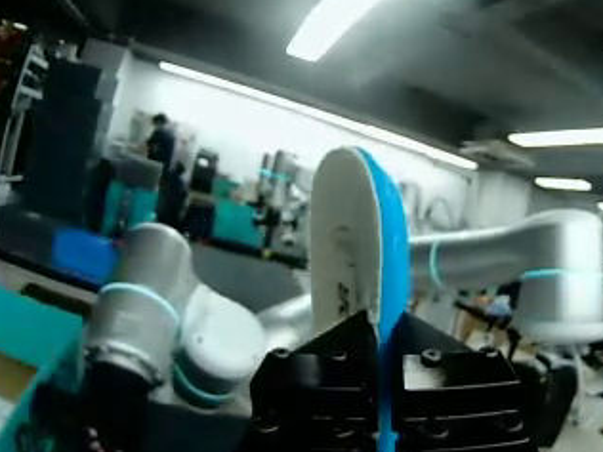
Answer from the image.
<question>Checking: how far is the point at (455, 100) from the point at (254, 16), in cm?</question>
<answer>The distance is about 313.9 centimeters.</answer>
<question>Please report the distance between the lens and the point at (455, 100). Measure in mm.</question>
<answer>Its depth is about 5446 millimeters.</answer>
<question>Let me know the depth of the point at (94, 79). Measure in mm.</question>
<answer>Roughly 1588 millimeters from the viewpoint.</answer>
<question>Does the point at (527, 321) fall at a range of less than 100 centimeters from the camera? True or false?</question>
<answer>true</answer>
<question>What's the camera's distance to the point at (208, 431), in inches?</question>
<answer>I'd estimate 28.4 inches.</answer>
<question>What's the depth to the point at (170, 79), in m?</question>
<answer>The point at (170, 79) sits about 5.442 meters away.</answer>
